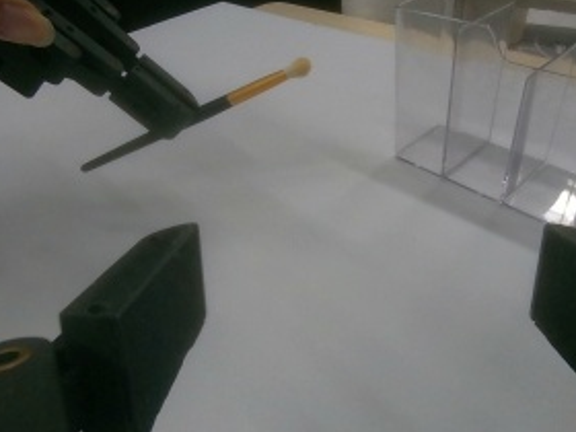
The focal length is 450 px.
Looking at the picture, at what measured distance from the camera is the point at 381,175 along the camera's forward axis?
29.9 cm

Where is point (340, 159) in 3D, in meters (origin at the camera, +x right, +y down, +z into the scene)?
(0.039, -0.041, 0.321)

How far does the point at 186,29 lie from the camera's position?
58.7cm

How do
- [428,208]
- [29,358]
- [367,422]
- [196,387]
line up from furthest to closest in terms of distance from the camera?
[428,208]
[196,387]
[367,422]
[29,358]

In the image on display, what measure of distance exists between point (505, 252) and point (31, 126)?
408 millimetres

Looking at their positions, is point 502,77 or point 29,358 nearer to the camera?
point 29,358

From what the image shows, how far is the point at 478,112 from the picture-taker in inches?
9.39

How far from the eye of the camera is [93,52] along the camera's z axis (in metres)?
0.225

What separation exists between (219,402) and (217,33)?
1.573 feet

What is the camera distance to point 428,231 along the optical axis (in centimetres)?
25.3

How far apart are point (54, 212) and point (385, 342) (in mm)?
241

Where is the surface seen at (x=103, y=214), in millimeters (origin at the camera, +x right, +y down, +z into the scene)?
(-121, -1, 308)

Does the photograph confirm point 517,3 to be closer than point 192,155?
Yes

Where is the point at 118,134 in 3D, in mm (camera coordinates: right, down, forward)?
(-142, -69, 392)

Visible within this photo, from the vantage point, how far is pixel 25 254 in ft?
0.945

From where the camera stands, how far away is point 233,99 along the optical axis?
25.2 cm

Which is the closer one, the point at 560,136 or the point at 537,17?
the point at 560,136

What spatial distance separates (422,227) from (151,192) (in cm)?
18.7

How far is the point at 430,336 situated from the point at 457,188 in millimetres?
114

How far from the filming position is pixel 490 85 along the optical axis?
22.4 centimetres

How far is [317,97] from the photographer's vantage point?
0.399 metres

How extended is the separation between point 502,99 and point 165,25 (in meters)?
0.513

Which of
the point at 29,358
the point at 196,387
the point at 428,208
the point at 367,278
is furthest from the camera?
the point at 428,208
